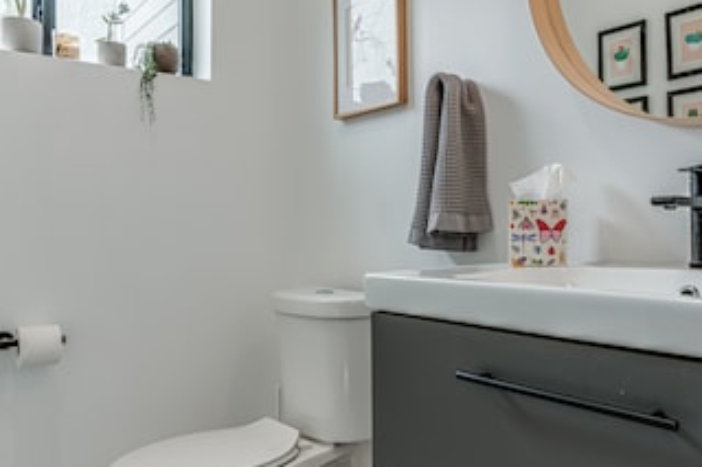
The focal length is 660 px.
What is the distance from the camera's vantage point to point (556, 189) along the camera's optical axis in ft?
4.32

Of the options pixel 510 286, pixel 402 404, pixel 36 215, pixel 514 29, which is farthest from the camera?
pixel 36 215

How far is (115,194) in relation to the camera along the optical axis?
198cm

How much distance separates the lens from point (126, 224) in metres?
2.00

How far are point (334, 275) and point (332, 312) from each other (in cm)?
38

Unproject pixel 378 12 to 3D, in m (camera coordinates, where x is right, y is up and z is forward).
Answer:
(0.09, 0.64, 1.91)

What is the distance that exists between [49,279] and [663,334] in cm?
166

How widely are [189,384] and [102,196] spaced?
0.64 m

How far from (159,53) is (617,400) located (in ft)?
5.76

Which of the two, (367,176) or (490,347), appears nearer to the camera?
(490,347)

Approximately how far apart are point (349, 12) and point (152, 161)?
2.48 ft

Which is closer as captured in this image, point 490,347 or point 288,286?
point 490,347

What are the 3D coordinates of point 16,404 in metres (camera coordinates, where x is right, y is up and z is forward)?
(-0.89, -0.46, 1.84)

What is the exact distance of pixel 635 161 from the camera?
129 cm

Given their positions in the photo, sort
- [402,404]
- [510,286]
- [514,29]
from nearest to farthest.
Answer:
[510,286], [402,404], [514,29]

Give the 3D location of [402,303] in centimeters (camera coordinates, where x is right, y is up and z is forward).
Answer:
(9, -12, 108)

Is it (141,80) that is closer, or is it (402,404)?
(402,404)

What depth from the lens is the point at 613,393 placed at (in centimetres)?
76

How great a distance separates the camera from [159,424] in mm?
2050

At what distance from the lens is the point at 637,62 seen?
1.27 meters

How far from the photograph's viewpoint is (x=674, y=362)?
702mm

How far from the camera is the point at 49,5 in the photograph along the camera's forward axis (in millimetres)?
2043

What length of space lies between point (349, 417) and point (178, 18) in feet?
4.75
